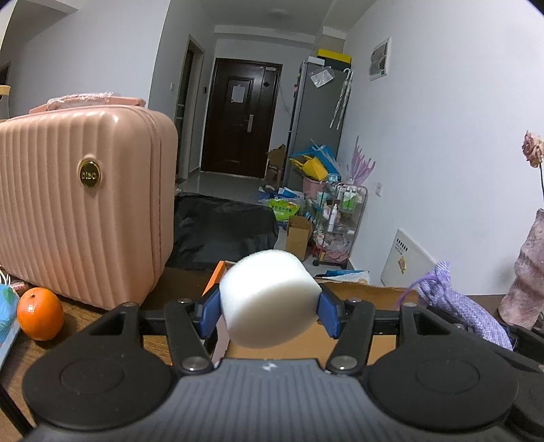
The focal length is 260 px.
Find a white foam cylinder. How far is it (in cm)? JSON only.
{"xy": [268, 299], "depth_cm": 12.1}
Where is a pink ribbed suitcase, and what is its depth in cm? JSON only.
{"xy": [85, 204], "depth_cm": 19.6}
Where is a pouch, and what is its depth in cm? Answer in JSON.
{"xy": [452, 299], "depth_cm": 12.8}
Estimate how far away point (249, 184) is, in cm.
414.1
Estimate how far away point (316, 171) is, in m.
2.333
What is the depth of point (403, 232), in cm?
124.7
